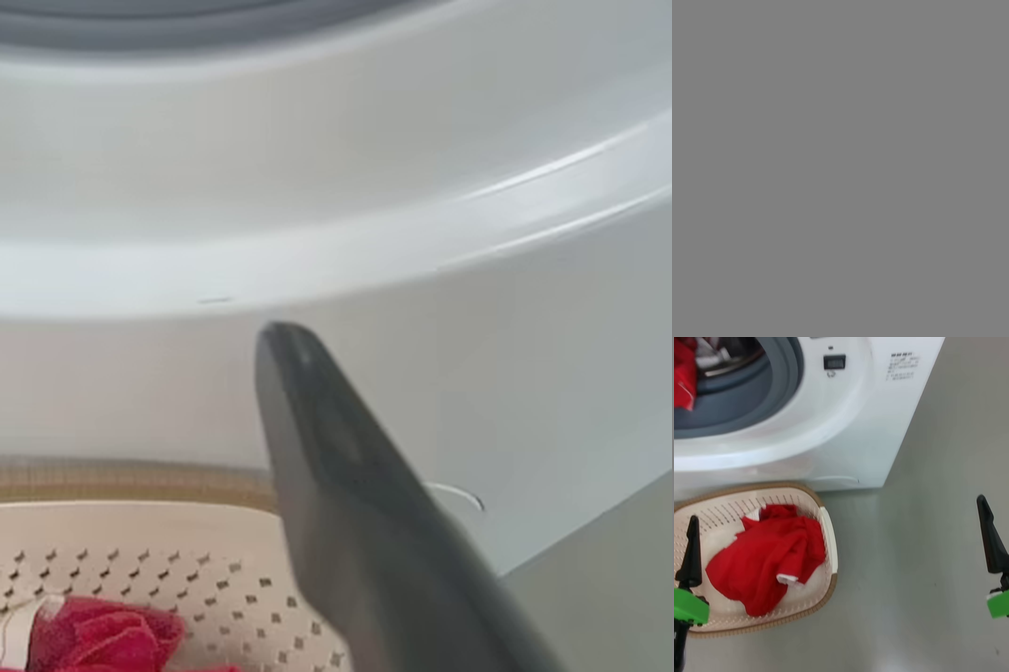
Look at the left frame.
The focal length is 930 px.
Work out how far point (119, 554) is from the camera's viewpoint.
[a] 135 cm
[b] 18 cm
[c] 69 cm
[d] 35 cm
Answer: d
quick q: point (490, 206) under 20 cm from the cam?
[a] No
[b] Yes
Answer: a
Depth of point (363, 230) from the viewer?
[a] 37 cm
[b] 53 cm
[c] 19 cm
[d] 26 cm
Answer: d
Compared with point (310, 166), is point (573, 306) farther from the camera?
[a] No
[b] Yes
Answer: b
